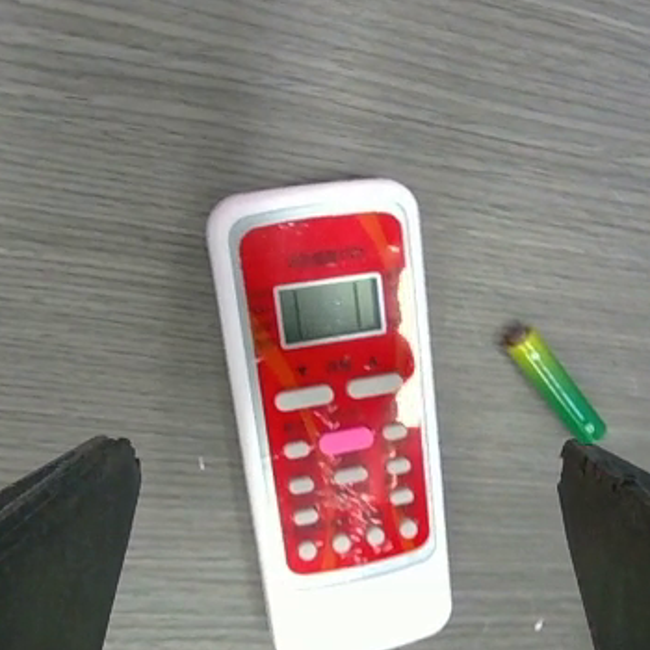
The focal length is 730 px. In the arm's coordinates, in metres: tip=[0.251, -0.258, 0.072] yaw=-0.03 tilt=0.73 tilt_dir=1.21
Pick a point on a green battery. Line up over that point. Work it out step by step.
Green battery: pixel (524, 344)
Going straight down, the gripper lands at: (304, 417)
Gap right in the picture ~ 0.066 m
Gap up in the picture ~ 0.015 m
Picture right, in the arm's axes = (cos(yaw), sin(yaw)) = (cos(-0.03), sin(-0.03)) = (1.000, -0.030)
Picture up, in the arm's axes = (-sin(yaw), cos(yaw)) = (0.030, 1.000)
Move = gap right * picture right + gap up * picture up = 0.066 * (1.000, -0.030) + 0.015 * (0.030, 1.000) = (0.066, 0.013) m
Target = tip + move = (0.251, -0.258) + (0.066, 0.013) = (0.317, -0.245) m
Distance to move = sqrt(0.066**2 + 0.013**2) = 0.067 m
Lined up before the move (within 0.02 m)? 0.067 >= 0.02, so no
